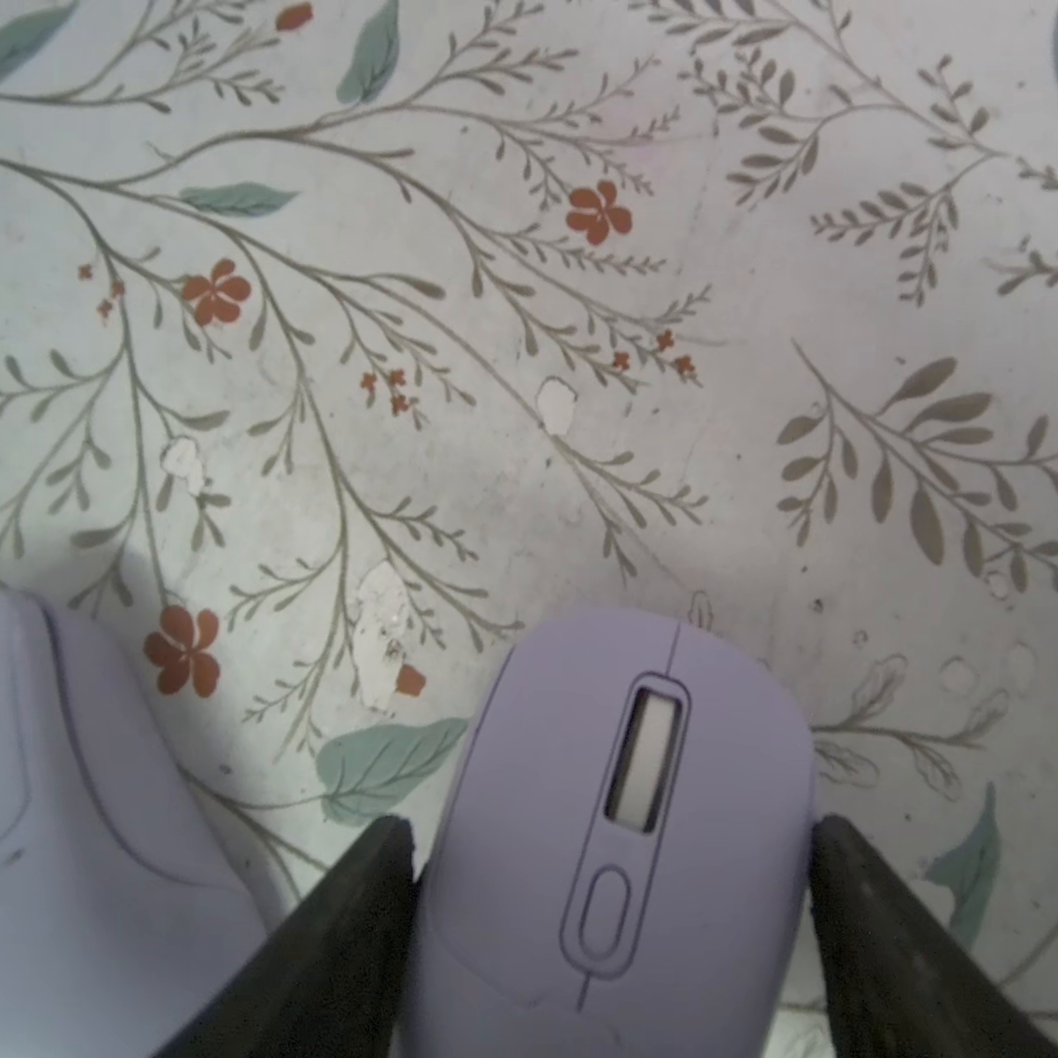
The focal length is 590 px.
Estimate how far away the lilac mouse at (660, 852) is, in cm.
8.2
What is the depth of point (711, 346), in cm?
12.9
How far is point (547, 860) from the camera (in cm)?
7.7
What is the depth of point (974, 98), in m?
0.132
